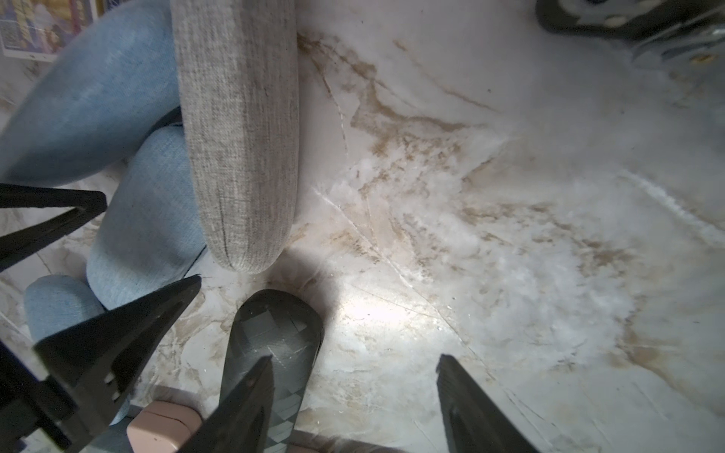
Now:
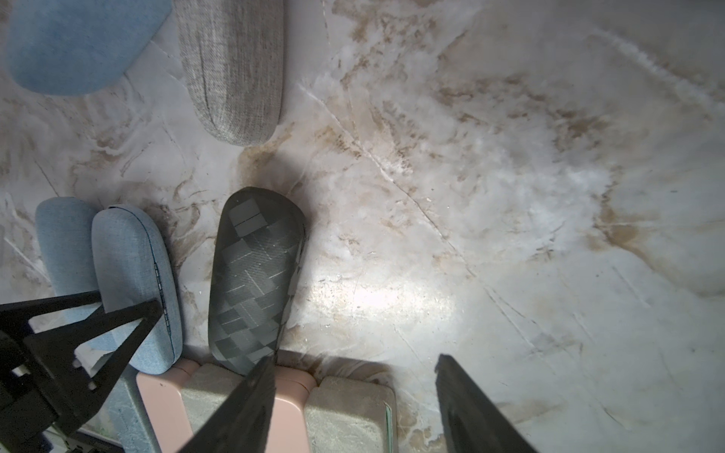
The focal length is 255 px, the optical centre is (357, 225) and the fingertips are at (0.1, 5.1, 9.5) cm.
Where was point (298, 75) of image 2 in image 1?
[313, 180]
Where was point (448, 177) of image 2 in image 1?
[470, 289]
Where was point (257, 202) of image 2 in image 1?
[272, 314]
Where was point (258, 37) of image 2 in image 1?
[278, 174]
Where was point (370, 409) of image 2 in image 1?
out of view
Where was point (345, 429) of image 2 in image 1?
out of view
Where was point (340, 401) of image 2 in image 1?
out of view
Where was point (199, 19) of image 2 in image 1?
[219, 178]
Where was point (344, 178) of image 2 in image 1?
[361, 280]
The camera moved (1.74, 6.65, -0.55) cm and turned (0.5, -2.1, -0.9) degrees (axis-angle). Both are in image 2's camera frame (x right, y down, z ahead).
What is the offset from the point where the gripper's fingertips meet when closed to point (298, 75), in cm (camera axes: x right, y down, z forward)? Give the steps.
Match in image 1: (313, 180)
Lens distortion: small
Without the rotation = (313, 180) rotated by (-0.5, 2.1, 0.9) degrees = (323, 182)
Disparity in y = 182 − 75 = 107 px
Pixels from centre = 182 − 225 = -43 px
Depth = (focal length × move down − pixels from centre × move ahead) ÷ disparity = (255 × 6.65 − (-43) × (-0.55)) ÷ 107 = (1695.75 − 23.65) ÷ 107 = 1672.1 ÷ 107 = 15.6 cm
Right of the camera ≈ -3.6 cm
Down from the camera ≈ -8.5 cm
From the fingertips = (right, down, depth) − fingertips = (-3.6, -8.5, 15.6) − (0.1, 5.1, 9.5) = (-3.7, -13.6, 6.1) cm
Between the fingers? no
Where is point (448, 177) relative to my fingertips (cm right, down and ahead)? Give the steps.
Match in image 1: (470, 289)
Lens distortion: small
Without the rotation = (470, 289) rotated by (-0.5, 2.1, 0.9) degrees = (481, 294)
Disparity in y = 294 − 177 = 117 px
Pixels from centre = 294 − 225 = 69 px
Depth = (focal length × move down − pixels from centre × move ahead) ÷ disparity = (255 × 6.65 − 69 × (-0.55)) ÷ 117 = (1695.75 − (-37.95)) ÷ 117 = 1733.7 ÷ 117 = 14.8 cm
Right of the camera ≈ 5.3 cm
Down from the camera ≈ -2.6 cm
From the fingertips = (right, down, depth) − fingertips = (5.3, -2.6, 14.8) − (0.1, 5.1, 9.5) = (5.2, -7.7, 5.3) cm
Between the fingers? no
